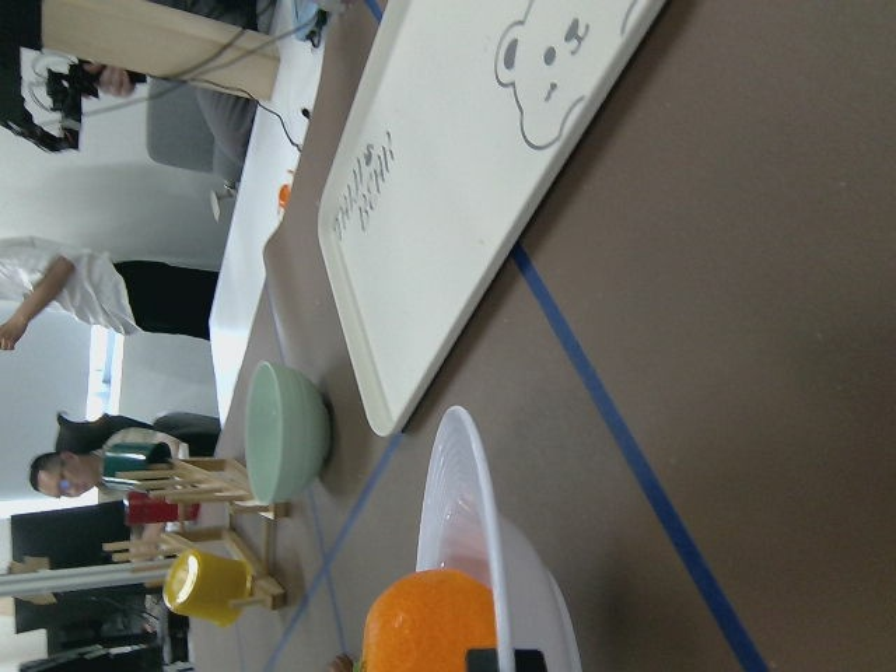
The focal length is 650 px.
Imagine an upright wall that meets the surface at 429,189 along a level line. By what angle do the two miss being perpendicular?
0°.
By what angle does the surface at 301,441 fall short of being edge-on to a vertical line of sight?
21°.
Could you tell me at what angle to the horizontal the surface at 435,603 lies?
71°.
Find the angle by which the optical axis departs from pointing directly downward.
60°.
